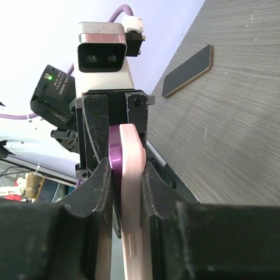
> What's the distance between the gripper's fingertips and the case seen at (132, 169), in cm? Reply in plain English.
Straight-line range from the fingertips to the case seen at (132, 169): 3.5 centimetres.
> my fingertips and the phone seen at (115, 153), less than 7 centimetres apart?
yes
